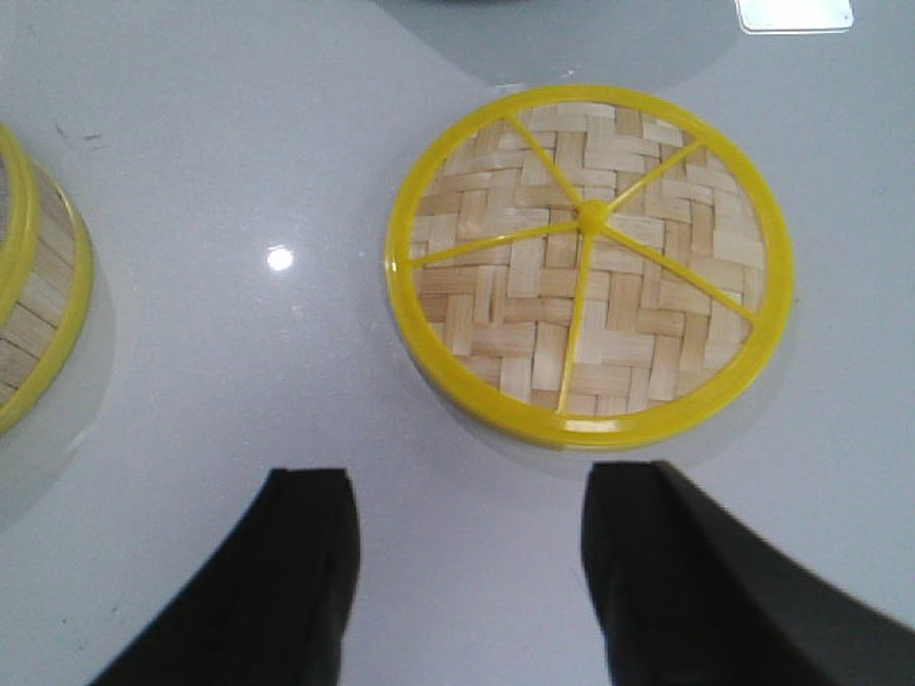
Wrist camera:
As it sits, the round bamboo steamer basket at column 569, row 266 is 4 centimeters tall.
